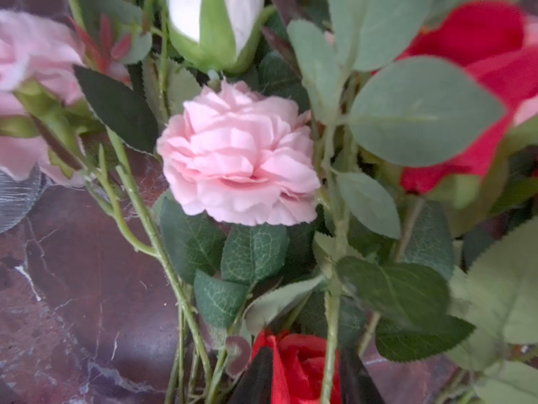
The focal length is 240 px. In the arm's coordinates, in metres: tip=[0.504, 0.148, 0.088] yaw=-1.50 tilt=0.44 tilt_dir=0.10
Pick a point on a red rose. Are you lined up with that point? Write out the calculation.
Red rose: at (300, 374)
Going straight down, the gripper lands at: (301, 301)
Offset right in the picture ≈ -0.001 m
Offset up in the picture ≈ -0.028 m
Picture right, in the arm's axes = (cos(yaw), sin(yaw)) = (cos(-1.50), sin(-1.50)) = (0.071, -0.997)
Picture up, in the arm's axes = (-sin(yaw), cos(yaw)) = (0.997, 0.071)
Move = offset right * picture right + offset up * picture up = -0.001 * (0.071, -0.997) + (-0.028) * (0.997, 0.071) = (-0.028, -0.001) m
Goal = tip + move = (0.504, 0.148) + (-0.028, -0.001) = (0.476, 0.147) m
Length of the move = sqrt((-0.028)^2 + (-0.001)^2) = 0.028 m
Lined up (within 0.02 m)? 0.028 >= 0.02, so no
